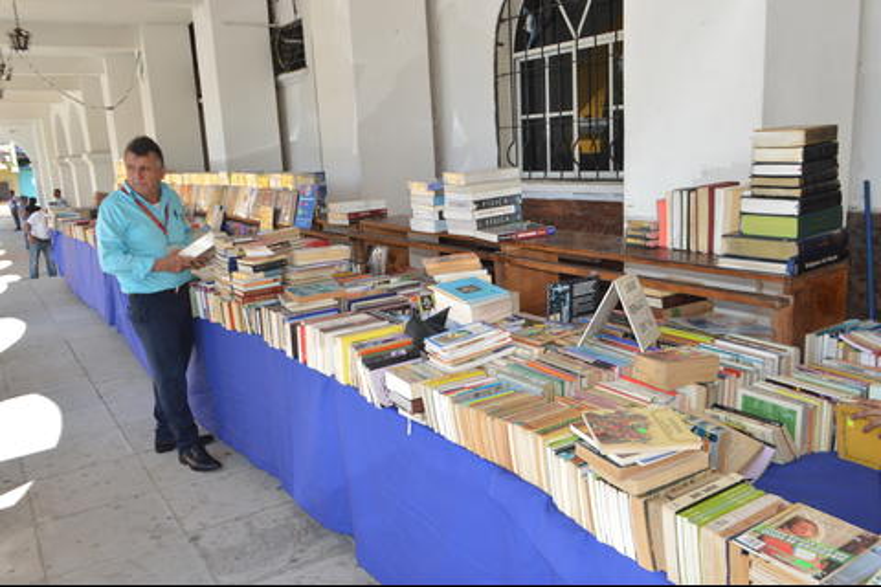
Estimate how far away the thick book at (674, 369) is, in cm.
180.3
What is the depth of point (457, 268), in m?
2.742
